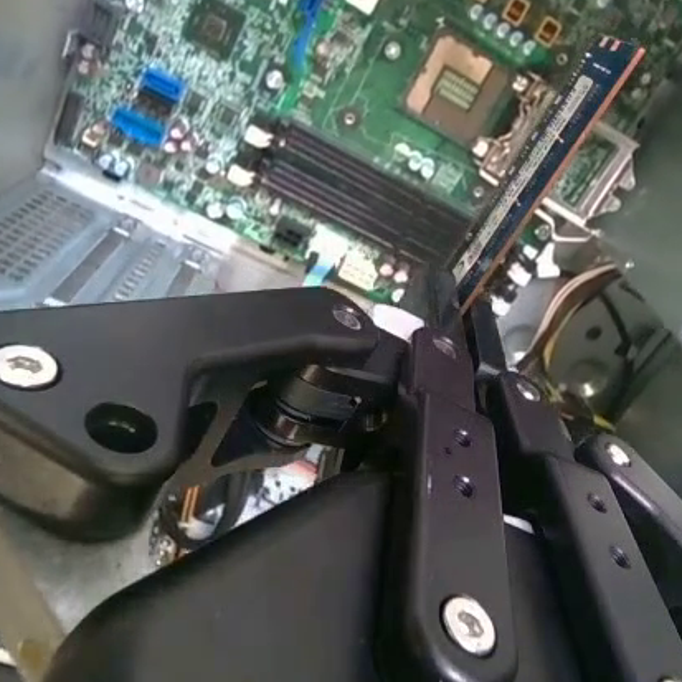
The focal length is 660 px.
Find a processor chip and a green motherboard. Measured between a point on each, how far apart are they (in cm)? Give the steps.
Processor chip: at (456, 93), depth ≈ 31.7 cm
Green motherboard: at (405, 52), depth ≈ 30.7 cm
Difference in the image plane ≈ 2.9 cm
Depth difference = 31.7 - 30.7 = 1.0 cm
Total distance = sqrt(difference in the image plane^2 + depth difference^2) = sqrt(2.9^2 + 1.0^2) = 3.1 cm
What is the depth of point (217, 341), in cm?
8.7
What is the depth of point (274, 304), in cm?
10.3
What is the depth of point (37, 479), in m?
0.06
